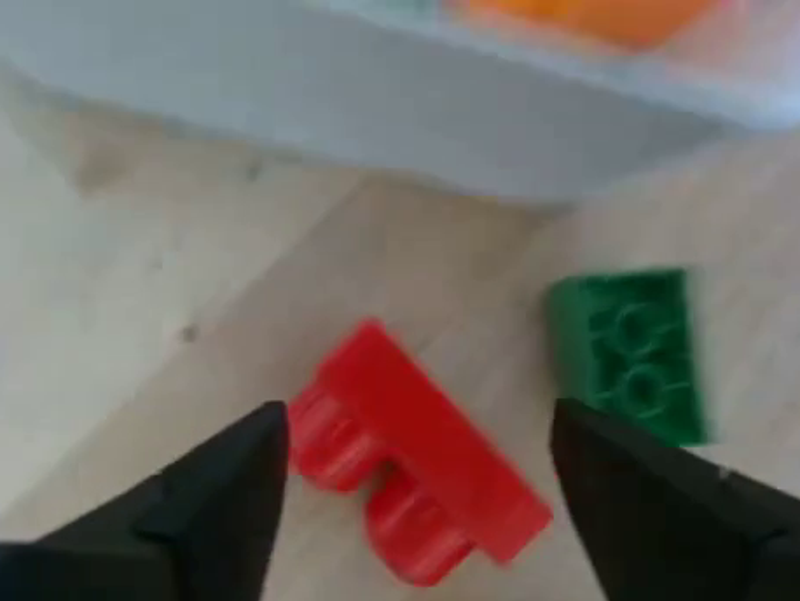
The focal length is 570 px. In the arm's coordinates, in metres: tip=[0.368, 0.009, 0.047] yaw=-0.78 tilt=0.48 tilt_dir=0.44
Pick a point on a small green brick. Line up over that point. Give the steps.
Small green brick: at (634, 350)
Spot straight below the gripper: (392, 412)
Gap right in the picture ≈ 0.064 m
Gap up in the picture ≈ 0.015 m
Picture right, in the arm's axes = (cos(yaw), sin(yaw)) = (cos(-0.78), sin(-0.78)) = (0.711, -0.703)
Picture up, in the arm's axes = (-sin(yaw), cos(yaw)) = (0.703, 0.711)
Move = gap right · picture right + gap up · picture up = 0.064 · (0.711, -0.703) + 0.015 · (0.703, 0.711) = (0.056, -0.034) m
New position = tip + move = (0.368, 0.009) + (0.056, -0.034) = (0.424, -0.025) m
Distance to move = √(0.056² + (-0.034)²) = 0.066 m
Lined up before moving (within 0.02 m)? 0.066 ≥ 0.02, so no
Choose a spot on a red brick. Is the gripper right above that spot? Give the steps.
Red brick: at (409, 472)
Spot straight below the gripper: (392, 412)
Gap right in the picture ≈ 0.005 m
Gap up in the picture ≈ -0.015 m
Picture right, in the arm's axes = (cos(yaw), sin(yaw)) = (cos(-0.78), sin(-0.78)) = (0.711, -0.703)
Picture up, in the arm's axes = (-sin(yaw), cos(yaw)) = (0.703, 0.711)
Move = gap right · picture right + gap up · picture up = 0.005 · (0.711, -0.703) + (-0.015) · (0.703, 0.711) = (-0.007, -0.014) m
New position = tip + move = (0.368, 0.009) + (-0.007, -0.014) = (0.361, -0.005) m
Distance to move = √((-0.007)² + (-0.014)²) = 0.016 m
Lined up (within 0.02 m)? 0.016 < 0.02, so yes
